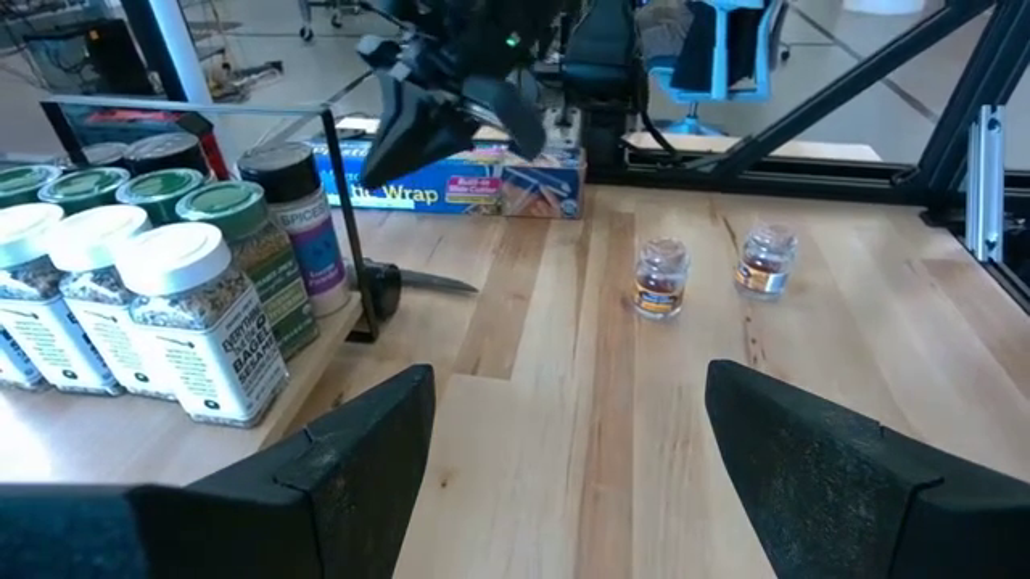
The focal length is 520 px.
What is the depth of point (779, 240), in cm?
41.8
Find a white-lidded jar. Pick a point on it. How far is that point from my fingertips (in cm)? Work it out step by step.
Where the fingertips would meet: pixel (566, 385), depth: about 11.0 cm
White-lidded jar: pixel (94, 232), depth: about 25.1 cm
Forward = object depth - fingertip depth = 25.1 - 11.0 = 14.1 cm
Right of the fingertips: about -21.7 cm
Down from the fingertips: about -4.9 cm
Straight-line distance = sqrt(forward^2 + right^2 + down^2) = sqrt(14.1^2 + (-21.7)^2 + (-4.9)^2) = 26.3 cm
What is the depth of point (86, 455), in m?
0.273
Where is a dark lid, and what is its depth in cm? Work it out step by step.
Pixel: (277, 166)
Edge pixels: (249, 180), (315, 164)
Apparent size = sqrt((315 - 249)^2 + (180 - 164)^2) = 68 px
True size: about 3.7 cm
Distance from the camera = focal length * true size / apparent size = 520 * 3.7 / 68 = 28.3 cm
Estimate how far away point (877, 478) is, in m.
0.062
